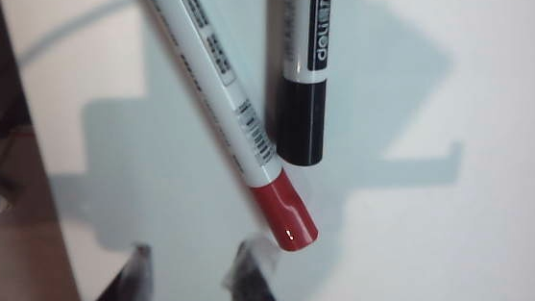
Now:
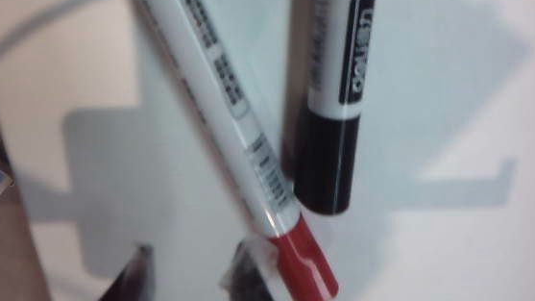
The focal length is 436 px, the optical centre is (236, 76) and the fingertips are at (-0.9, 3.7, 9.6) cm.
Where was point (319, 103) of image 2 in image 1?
[292, 71]
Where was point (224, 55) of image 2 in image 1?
[214, 34]
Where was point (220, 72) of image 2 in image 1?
[211, 47]
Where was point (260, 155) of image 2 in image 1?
[247, 116]
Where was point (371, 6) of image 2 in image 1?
out of view
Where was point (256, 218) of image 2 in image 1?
[246, 171]
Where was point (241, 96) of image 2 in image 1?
[229, 68]
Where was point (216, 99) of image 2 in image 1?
[208, 69]
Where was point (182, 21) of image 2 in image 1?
[180, 7]
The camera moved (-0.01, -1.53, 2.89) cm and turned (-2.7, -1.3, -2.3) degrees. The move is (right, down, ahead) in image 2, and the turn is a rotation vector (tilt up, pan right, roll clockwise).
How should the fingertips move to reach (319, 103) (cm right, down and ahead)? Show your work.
In image 1: (292, 71)
Lens distortion: small
Corrected for the turn = (292, 71) rotated by (2.7, 1.3, 2.3) degrees = (303, 53)
Parallax in y = 53 - 103 = -50 px
Pixels from centre = 53 - 76 = -23 px
Depth = (focal length * move down - pixels from centre * move ahead) / parallax = (436 * (-1.53) - (-23) * 2.89) / (-50) = (-667.08 - (-66.47)) / (-50) = -600.61 / (-50) = 12.0 cm
Right of the camera = (x - centre x) * depth / focal length = (319 - 236) * 12.0 / 436 = 2.3 cm
Down from the camera = (y - centre y) * depth / focal length = (103 - 76) * 12.0 / 436 = 0.7 cm
From the fingertips = (right, down, depth) - fingertips = (2.3, 0.7, 12.0) - (-0.9, 3.7, 9.6) = (3.2, -3.0, 2.4) cm
Would closing now pinch that exact spot? no
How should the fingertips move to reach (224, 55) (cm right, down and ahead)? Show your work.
In image 1: (214, 34)
Lens distortion: small
Corrected for the turn = (214, 34) rotated by (2.7, 1.3, 2.3) degrees = (226, 13)
Parallax in y = 13 - 55 = -42 px
Pixels from centre = 13 - 76 = -63 px
Depth = (focal length * move down - pixels from centre * move ahead) / parallax = (436 * (-1.53) - (-63) * 2.89) / (-42) = (-667.08 - (-182.07)) / (-42) = -485.01 / (-42) = 11.5 cm
Right of the camera = (x - centre x) * depth / focal length = (224 - 236) * 11.5 / 436 = -0.3 cm
Down from the camera = (y - centre y) * depth / focal length = (55 - 76) * 11.5 / 436 = -0.6 cm
From the fingertips = (right, down, depth) - fingertips = (-0.3, -0.6, 11.5) - (-0.9, 3.7, 9.6) = (0.6, -4.3, 1.9) cm
Would closing now pinch that exact spot? no
